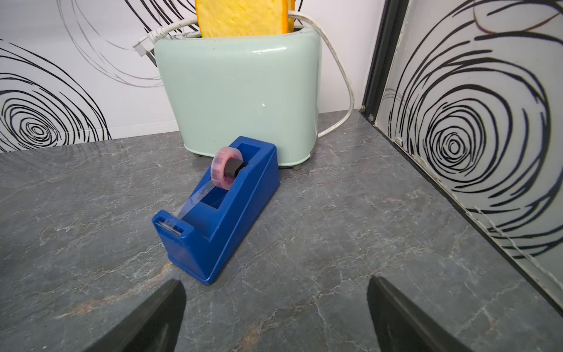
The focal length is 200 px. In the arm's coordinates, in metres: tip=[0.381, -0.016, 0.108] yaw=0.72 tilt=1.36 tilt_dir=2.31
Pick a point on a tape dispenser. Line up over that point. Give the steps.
Tape dispenser: at (219, 207)
Going straight down, the gripper lands at: (285, 348)
Gap right in the picture ~ -0.062 m
Gap up in the picture ~ 0.093 m
Picture right, in the arm's axes = (cos(yaw), sin(yaw)) = (cos(0.72), sin(0.72)) = (0.752, 0.659)
Picture up, in the arm's axes = (-sin(yaw), cos(yaw)) = (-0.659, 0.752)
Move = gap right * picture right + gap up * picture up = -0.062 * (0.752, 0.659) + 0.093 * (-0.659, 0.752) = (-0.108, 0.029) m
Target = tip + move = (0.381, -0.016) + (-0.108, 0.029) = (0.273, 0.013) m
Length of the move = sqrt((-0.108)**2 + 0.029**2) = 0.112 m
Lined up before moving (within 0.02 m)? 0.112 >= 0.02, so no
